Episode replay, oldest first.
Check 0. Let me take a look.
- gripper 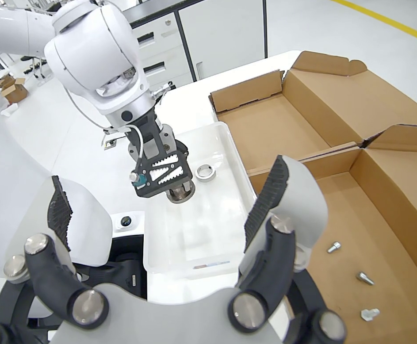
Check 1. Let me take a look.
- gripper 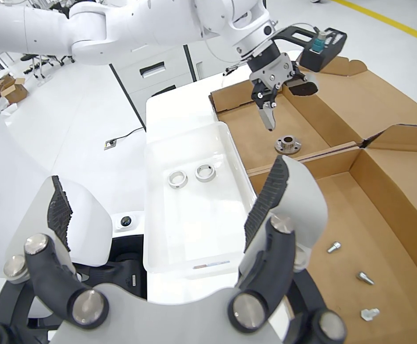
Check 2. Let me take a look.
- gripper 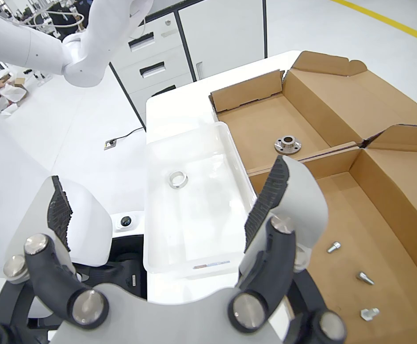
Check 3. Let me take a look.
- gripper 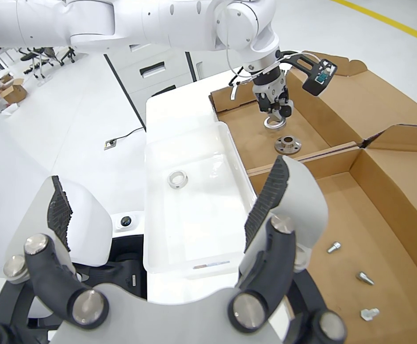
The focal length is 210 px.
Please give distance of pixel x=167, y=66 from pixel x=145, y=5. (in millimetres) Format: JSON {"result_mm": 671}
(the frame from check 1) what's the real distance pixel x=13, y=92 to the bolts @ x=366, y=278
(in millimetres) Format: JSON {"result_mm": 4973}
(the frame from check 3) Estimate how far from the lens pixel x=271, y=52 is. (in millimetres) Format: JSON {"result_mm": 409}
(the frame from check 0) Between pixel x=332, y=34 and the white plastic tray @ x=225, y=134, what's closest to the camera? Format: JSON {"result": "white plastic tray @ x=225, y=134"}
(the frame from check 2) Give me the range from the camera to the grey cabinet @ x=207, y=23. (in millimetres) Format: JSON {"result_mm": 885}
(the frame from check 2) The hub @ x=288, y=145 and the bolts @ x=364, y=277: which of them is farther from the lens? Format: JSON {"result": "hub"}
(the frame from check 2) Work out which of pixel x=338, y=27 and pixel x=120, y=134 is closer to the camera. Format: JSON {"result": "pixel x=120, y=134"}
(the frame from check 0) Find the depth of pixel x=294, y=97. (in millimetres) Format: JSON {"result_mm": 605}
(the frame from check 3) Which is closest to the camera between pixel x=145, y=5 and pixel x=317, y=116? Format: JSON {"result": "pixel x=145, y=5"}
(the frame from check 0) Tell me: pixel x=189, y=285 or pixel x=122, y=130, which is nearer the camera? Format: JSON {"result": "pixel x=122, y=130"}
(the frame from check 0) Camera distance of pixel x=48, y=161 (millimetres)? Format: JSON {"result_mm": 2022}
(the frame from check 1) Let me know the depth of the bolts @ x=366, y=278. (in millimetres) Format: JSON {"result_mm": 338}
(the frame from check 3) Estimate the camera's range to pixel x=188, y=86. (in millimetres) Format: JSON {"result_mm": 813}
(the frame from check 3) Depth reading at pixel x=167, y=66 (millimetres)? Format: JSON {"result_mm": 980}
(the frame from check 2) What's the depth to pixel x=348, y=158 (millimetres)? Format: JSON {"result_mm": 437}
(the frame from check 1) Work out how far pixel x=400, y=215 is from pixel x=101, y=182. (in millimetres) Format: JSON {"result_mm": 1749}
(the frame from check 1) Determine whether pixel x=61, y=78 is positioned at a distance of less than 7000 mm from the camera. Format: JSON {"result": true}
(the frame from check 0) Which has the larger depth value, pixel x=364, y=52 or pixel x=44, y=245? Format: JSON {"result": "pixel x=364, y=52"}
